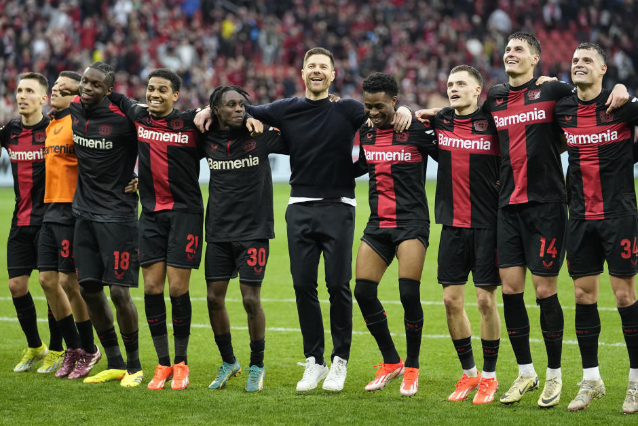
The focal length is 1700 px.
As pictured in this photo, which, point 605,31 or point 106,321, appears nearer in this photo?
point 106,321

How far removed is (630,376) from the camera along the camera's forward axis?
1121 centimetres

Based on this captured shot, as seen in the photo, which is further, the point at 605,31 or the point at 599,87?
the point at 605,31

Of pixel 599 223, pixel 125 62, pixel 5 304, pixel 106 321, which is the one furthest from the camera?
pixel 125 62

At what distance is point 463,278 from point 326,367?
1.56 meters

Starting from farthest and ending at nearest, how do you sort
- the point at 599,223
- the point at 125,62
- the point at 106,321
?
the point at 125,62, the point at 106,321, the point at 599,223

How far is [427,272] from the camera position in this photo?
2450 cm

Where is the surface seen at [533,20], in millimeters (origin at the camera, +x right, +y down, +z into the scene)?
(7815, -7012, 61962)

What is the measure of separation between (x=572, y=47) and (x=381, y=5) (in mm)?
7189

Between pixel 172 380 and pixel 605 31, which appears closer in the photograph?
pixel 172 380

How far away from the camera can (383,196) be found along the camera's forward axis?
1237 cm

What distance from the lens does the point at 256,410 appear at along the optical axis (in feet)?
37.5

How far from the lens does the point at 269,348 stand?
620 inches

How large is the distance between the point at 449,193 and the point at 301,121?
137 centimetres

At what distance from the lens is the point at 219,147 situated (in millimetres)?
12851

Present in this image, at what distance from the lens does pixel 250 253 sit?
12.6 meters

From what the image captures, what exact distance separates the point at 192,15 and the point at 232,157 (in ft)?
156

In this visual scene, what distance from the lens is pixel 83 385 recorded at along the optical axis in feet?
43.1

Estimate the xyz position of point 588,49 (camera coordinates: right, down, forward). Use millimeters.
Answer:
(1764, -1072, 11163)

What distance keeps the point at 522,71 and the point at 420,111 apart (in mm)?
1390

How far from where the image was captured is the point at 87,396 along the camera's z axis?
12384mm

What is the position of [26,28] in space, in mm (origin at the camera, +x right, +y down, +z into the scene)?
(-9209, -5784, 53557)

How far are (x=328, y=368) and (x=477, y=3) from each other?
48.8m
